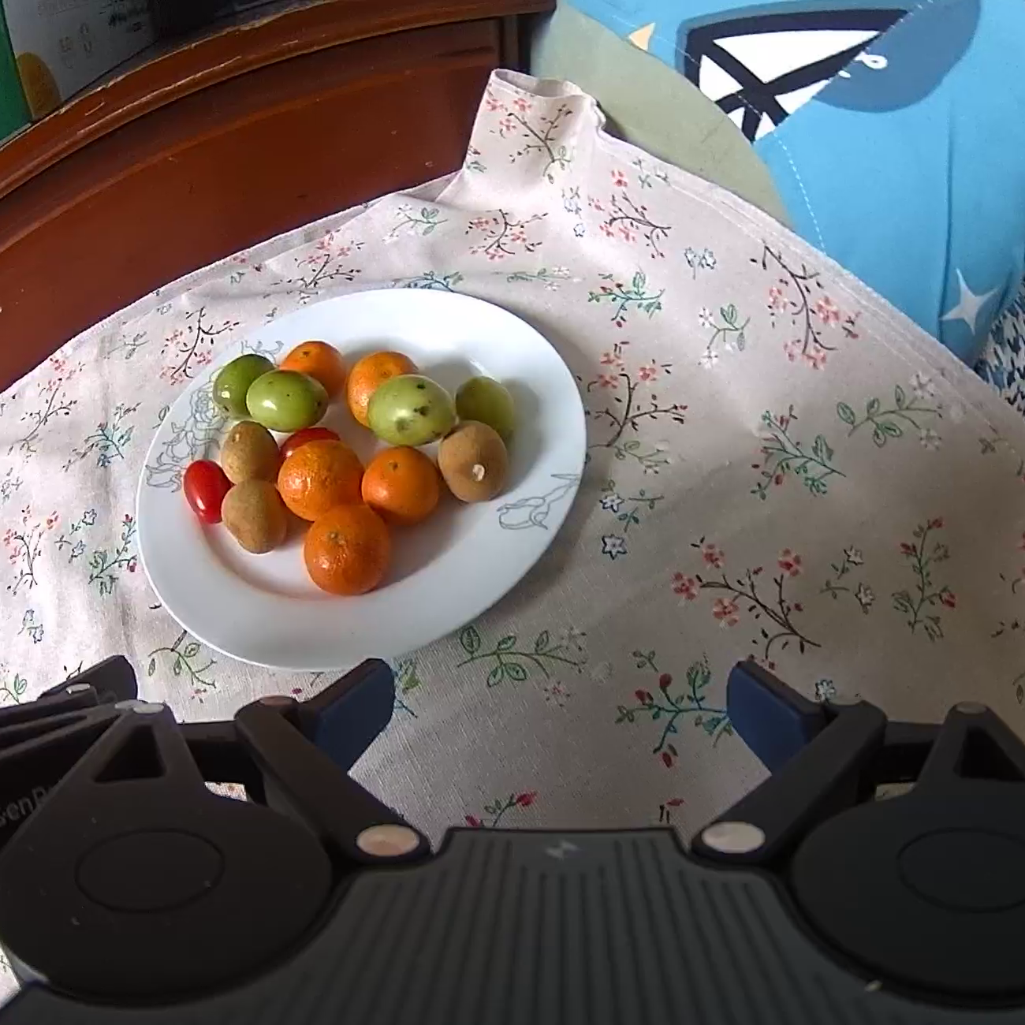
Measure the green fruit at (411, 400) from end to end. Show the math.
Actual size ≈ 2.6 cm
Edge pixels: (411, 374), (411, 445)
Apparent size = 445 − 374 = 71 px
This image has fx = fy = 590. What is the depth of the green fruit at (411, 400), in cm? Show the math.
Distance from the camera = focal length × actual size ÷ apparent size = 590 × 2.6 ÷ 71 = 21.6 cm
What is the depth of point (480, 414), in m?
0.23
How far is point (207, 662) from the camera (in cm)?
19.6
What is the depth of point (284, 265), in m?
0.33
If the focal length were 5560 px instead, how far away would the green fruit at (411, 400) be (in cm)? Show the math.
Distance from the camera = focal length × actual size ÷ apparent size = 5560 × 2.6 ÷ 71 = 203.6 cm
